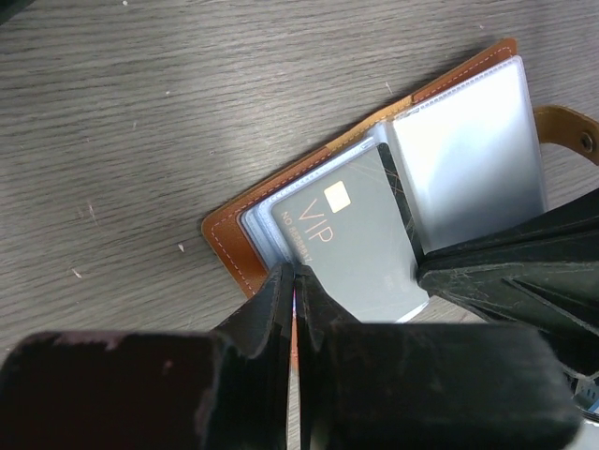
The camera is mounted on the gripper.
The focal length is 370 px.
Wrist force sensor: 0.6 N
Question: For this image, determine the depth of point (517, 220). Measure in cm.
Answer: 18.4 cm

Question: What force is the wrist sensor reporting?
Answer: 0.6 N

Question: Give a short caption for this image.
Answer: Robot gripper at an open card holder

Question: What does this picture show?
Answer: A brown card holder with clear plastic sleeves and a grey card lies open on a grey wood-grain surface, with black gripper fingers at the bottom and another dark object reaching in from the right.

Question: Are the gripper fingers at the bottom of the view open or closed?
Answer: Closed, or very nearly so

